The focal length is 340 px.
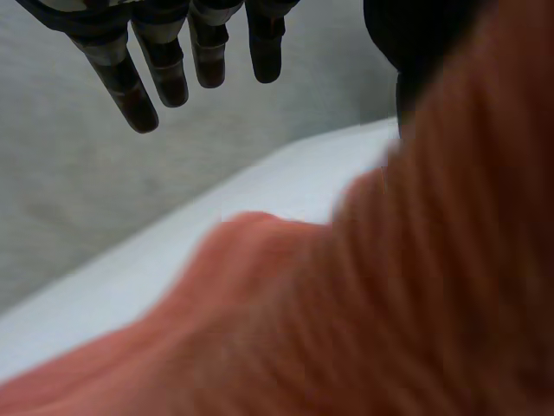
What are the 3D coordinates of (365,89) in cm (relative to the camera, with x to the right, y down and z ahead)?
(34.1, -47.0, 131.5)

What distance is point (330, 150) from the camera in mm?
701

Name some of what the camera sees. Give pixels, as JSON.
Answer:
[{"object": "towel", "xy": [389, 303]}]

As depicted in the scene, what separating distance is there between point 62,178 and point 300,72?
732 mm

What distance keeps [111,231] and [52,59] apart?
298 mm

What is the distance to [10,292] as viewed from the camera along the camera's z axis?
0.494 metres

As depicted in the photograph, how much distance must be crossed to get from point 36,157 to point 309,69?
2.608ft

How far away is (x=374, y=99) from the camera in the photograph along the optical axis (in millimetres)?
1358

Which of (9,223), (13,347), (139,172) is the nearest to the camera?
(13,347)

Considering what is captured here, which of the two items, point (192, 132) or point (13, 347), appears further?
point (192, 132)

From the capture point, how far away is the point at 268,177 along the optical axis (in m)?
0.703

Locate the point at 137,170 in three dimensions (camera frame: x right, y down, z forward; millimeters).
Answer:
(-266, -77, 641)

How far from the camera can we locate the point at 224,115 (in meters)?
0.802

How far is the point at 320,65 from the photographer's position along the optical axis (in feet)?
3.620

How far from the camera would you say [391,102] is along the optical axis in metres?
1.480

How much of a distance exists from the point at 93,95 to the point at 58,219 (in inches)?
8.79

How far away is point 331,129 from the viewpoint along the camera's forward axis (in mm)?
1123
